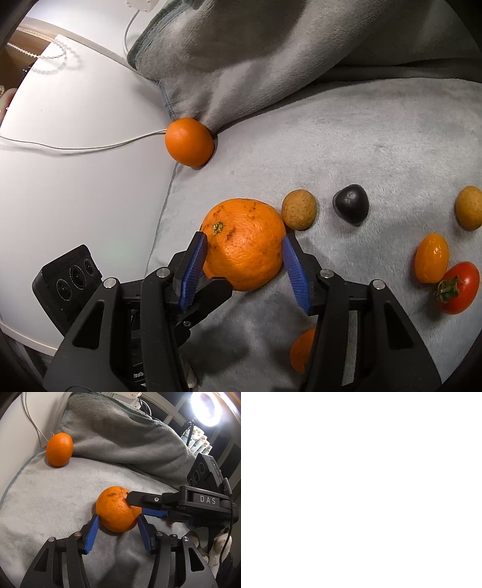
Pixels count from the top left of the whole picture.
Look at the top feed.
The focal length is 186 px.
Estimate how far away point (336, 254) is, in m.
0.110
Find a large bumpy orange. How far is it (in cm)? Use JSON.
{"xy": [244, 243], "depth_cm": 11.5}
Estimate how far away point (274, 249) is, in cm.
11.8
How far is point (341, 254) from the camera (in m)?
0.108
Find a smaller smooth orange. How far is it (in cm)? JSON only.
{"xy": [189, 142], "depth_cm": 23.2}
